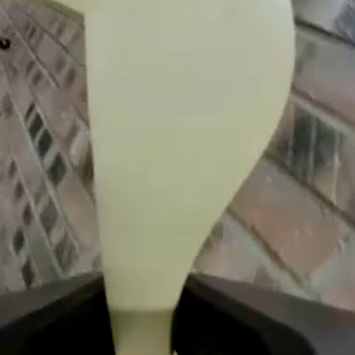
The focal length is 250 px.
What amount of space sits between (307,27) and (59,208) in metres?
0.39

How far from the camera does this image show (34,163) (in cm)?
42.4

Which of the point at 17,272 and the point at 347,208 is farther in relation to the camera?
the point at 17,272

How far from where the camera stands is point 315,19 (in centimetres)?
19.7

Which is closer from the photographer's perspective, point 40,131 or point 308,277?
point 308,277

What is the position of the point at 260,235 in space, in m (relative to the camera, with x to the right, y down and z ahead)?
(0.068, 0.048, 0.207)

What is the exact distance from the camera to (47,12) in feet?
1.70

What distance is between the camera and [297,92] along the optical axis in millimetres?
204

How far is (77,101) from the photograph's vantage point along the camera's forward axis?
1.223ft

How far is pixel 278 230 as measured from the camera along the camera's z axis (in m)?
0.20

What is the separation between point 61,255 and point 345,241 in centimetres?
34.3

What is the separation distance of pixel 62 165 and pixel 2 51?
26.11 inches

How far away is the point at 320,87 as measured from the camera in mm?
193

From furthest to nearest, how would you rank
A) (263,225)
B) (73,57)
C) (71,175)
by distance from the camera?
(73,57) > (71,175) > (263,225)

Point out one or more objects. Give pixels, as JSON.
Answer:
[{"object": "hanger", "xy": [176, 62]}]

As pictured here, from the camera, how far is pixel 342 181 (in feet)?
0.58

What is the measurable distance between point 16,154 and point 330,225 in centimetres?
54.9

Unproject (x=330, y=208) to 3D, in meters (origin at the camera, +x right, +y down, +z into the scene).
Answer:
(0.115, 0.025, 0.181)
